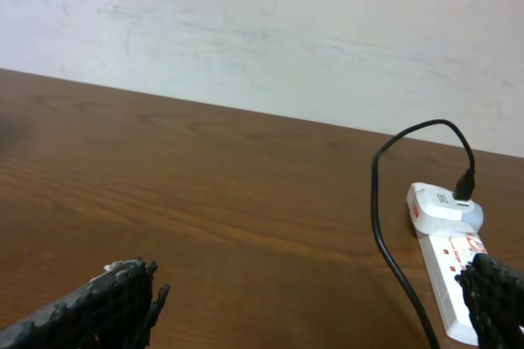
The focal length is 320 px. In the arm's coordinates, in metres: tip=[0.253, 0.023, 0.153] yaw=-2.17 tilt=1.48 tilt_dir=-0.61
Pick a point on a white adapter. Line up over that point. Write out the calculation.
White adapter: at (447, 219)
Going straight down, the gripper lands: below the image
Error right in the image ≈ 0.163 m
Error up in the image ≈ 0.195 m
Image right, in the arm's axes = (cos(yaw), sin(yaw)) = (cos(-2.17), sin(-2.17)) = (-0.564, -0.826)
Image up, in the arm's axes = (-sin(yaw), cos(yaw)) = (0.826, -0.564)
Move = error right × image right + error up × image up = 0.163 × (-0.564, -0.826) + 0.195 × (0.826, -0.564) = (0.069, -0.245) m
Target = tip + move = (0.253, 0.023) + (0.069, -0.245) = (0.322, -0.222) m
Length of the move = √(0.069² + (-0.245)²) = 0.255 m
Lined up before moving (within 0.02 m)? 0.255 ≥ 0.02, so no
